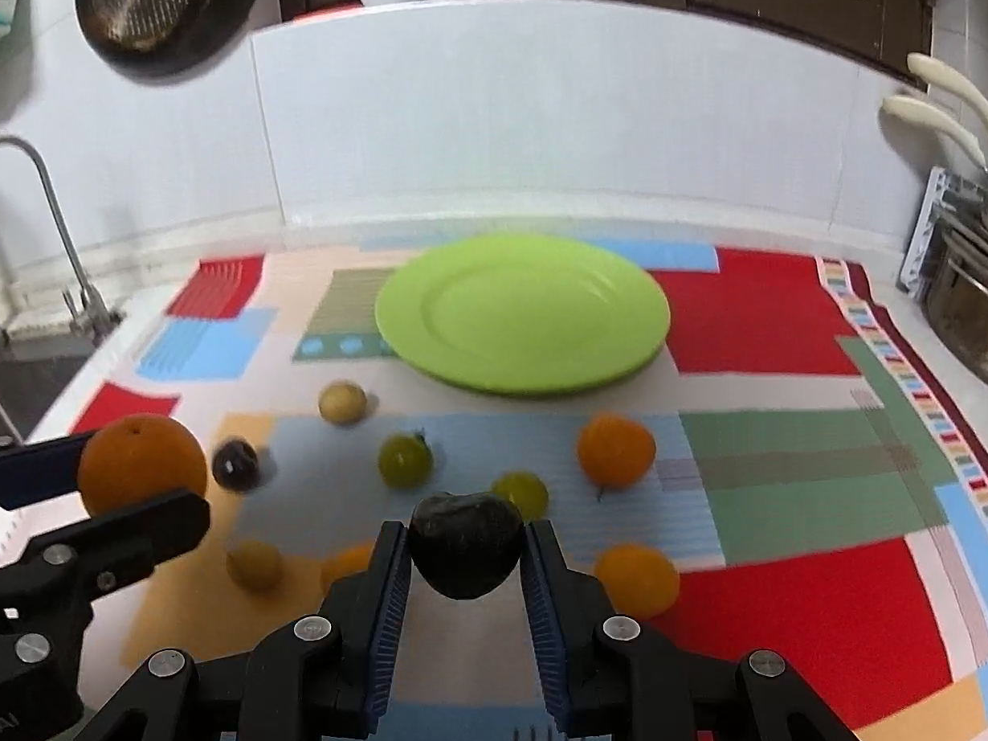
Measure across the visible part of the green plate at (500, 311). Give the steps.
Actual size ≈ 21.6 cm
Edges: (376, 314), (670, 314)
Size in pixels = 670 - 376 = 294 px
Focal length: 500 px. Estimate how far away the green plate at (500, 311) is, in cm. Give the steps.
Depth = focal length × actual size / size in pixels = 500 × 21.6 / 294 = 36.7 cm
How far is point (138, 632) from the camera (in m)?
0.19
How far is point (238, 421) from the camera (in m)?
0.30
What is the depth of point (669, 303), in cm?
38.3
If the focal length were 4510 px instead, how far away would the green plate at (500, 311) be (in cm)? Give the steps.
Depth = focal length × actual size / size in pixels = 4510 × 21.6 / 294 = 331.3 cm
